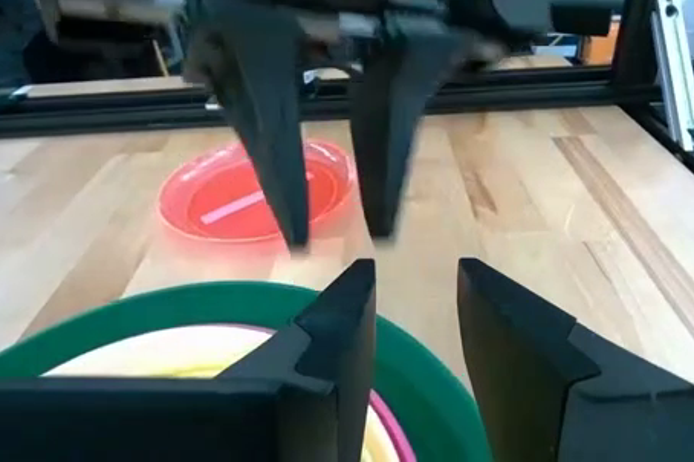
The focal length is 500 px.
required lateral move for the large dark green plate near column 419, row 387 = right
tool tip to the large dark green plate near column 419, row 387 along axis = 0.08 m
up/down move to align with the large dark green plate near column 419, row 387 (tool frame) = down by 0.10 m
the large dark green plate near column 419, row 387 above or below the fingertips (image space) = below
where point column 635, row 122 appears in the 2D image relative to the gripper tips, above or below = above
